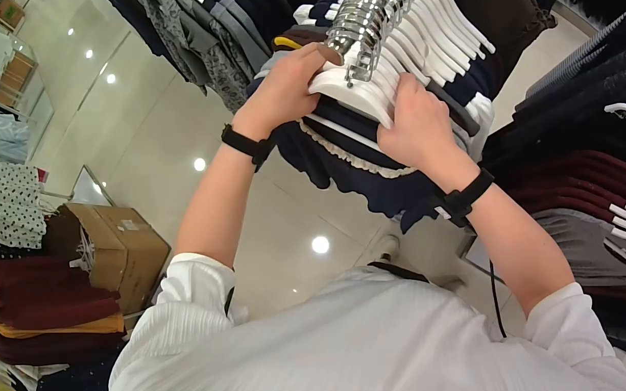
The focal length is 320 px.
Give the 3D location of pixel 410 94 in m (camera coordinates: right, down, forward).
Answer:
(0.123, -0.127, 0.369)

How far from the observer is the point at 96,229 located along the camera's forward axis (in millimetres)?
1222

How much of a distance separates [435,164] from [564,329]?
25.3 cm

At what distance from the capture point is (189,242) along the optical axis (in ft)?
1.247

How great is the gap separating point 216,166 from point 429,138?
10.67 inches

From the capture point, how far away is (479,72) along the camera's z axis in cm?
45.8

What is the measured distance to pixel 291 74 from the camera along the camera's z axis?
1.281ft

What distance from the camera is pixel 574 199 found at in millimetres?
408

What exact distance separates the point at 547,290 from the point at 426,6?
445 millimetres

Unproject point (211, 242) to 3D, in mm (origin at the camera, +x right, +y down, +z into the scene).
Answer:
(-127, 60, 376)

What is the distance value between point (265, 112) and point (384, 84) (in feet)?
0.522

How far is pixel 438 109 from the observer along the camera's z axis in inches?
14.84

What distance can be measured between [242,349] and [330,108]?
1.158 feet

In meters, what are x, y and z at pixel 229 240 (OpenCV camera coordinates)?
(-0.109, 0.061, 0.400)

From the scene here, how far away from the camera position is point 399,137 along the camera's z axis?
38.4cm

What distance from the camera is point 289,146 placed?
0.649 m

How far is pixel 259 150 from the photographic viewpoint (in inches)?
16.22
